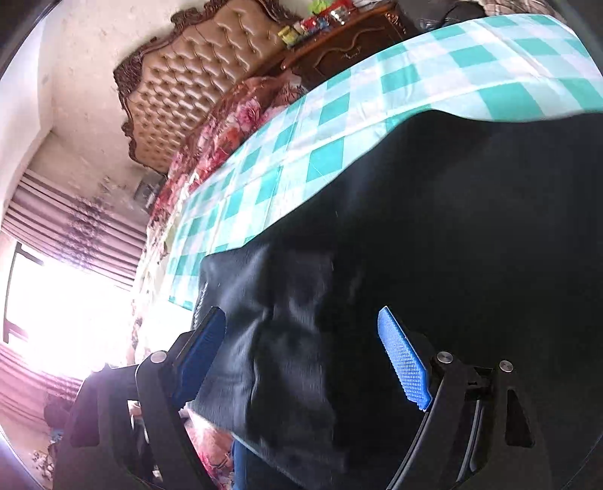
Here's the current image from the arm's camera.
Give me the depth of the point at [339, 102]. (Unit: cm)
30.3

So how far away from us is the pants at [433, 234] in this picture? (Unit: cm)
12.8

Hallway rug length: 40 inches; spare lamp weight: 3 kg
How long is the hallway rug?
40 inches

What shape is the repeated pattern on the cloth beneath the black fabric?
Squares or rectangles

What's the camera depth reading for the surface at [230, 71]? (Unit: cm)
109.7

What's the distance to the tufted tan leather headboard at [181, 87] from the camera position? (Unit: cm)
118.6

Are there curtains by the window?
Yes, there are.

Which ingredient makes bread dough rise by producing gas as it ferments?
Yeast

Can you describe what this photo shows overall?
A two-fingered gripper with blue pads is held over a piece of black fabric spread out in a bedroom. The fabric lies on a checked cloth, with floral bedding and an ornate headboard behind it. Bright light comes in through a window on the left.

